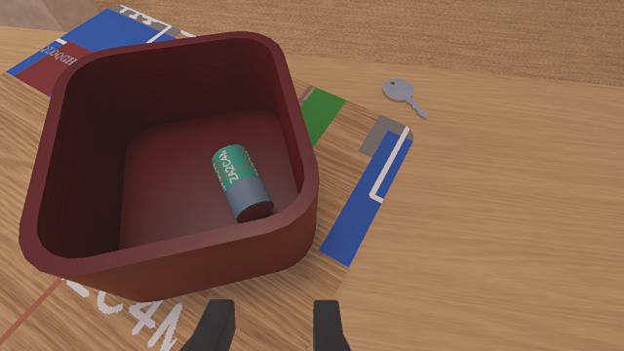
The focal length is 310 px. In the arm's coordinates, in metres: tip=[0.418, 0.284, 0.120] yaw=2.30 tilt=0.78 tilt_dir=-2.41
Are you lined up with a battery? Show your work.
Battery: pixel (242, 184)
Spot straight below the gripper: (289, 334)
Offset right in the picture ≈ -0.032 m
Offset up in the picture ≈ 0.084 m
Picture right, in the arm's axes = (cos(yaw), sin(yaw)) = (cos(2.30), sin(2.30)) = (-0.666, 0.746)
Picture up, in the arm's axes = (-sin(yaw), cos(yaw)) = (-0.746, -0.666)
Move = offset right × picture right + offset up × picture up = -0.032 × (-0.666, 0.746) + 0.084 × (-0.746, -0.666) = (-0.041, -0.080) m
Goal = tip + move = (0.418, 0.284) + (-0.041, -0.080) = (0.377, 0.204) m
Distance to move = √((-0.041)² + (-0.080)²) = 0.090 m
Lined up (within 0.02 m)? 0.090 ≥ 0.02, so no
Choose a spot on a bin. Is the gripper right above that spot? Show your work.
Bin: pixel (160, 172)
Spot straight below the gripper: (289, 334)
Offset right in the picture ≈ -0.102 m
Offset up in the picture ≈ 0.108 m
Picture right, in the arm's axes = (cos(yaw), sin(yaw)) = (cos(2.30), sin(2.30)) = (-0.666, 0.746)
Picture up, in the arm's axes = (-sin(yaw), cos(yaw)) = (-0.746, -0.666)
Move = offset right × picture right + offset up × picture up = -0.102 × (-0.666, 0.746) + 0.108 × (-0.746, -0.666) = (-0.013, -0.148) m
Goal = tip + move = (0.418, 0.284) + (-0.013, -0.148) = (0.405, 0.136) m
Distance to move = √((-0.013)² + (-0.148)²) = 0.149 m
Lined up (within 0.02 m)? 0.149 ≥ 0.02, so no
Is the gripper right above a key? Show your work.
Key: pixel (402, 95)
Spot straight below the gripper: (289, 334)
Offset right in the picture ≈ 0.093 m
Offset up in the picture ≈ 0.193 m
Picture right, in the arm's axes = (cos(yaw), sin(yaw)) = (cos(2.30), sin(2.30)) = (-0.666, 0.746)
Picture up, in the arm's axes = (-sin(yaw), cos(yaw)) = (-0.746, -0.666)
Move = offset right × picture right + offset up × picture up = 0.093 × (-0.666, 0.746) + 0.193 × (-0.746, -0.666) = (-0.206, -0.059) m
Goal = tip + move = (0.418, 0.284) + (-0.206, -0.059) = (0.212, 0.225) m
Distance to move = √((-0.206)² + (-0.059)²) = 0.214 m
Lined up (within 0.02 m)? 0.214 ≥ 0.02, so no
